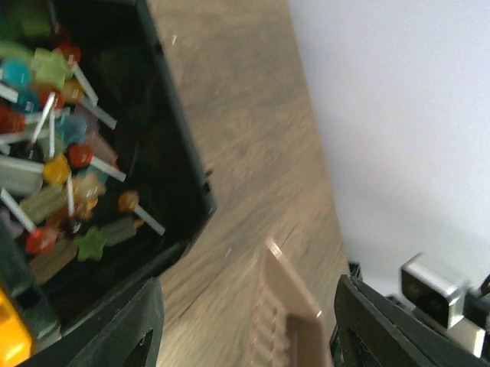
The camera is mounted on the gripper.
To come in line with the stationary gripper, must the black tray at (180, 164) move to the left?
A. No
B. Yes
-> A. No
is the robot's gripper to the right of the candies?
A. No
B. Yes
-> B. Yes
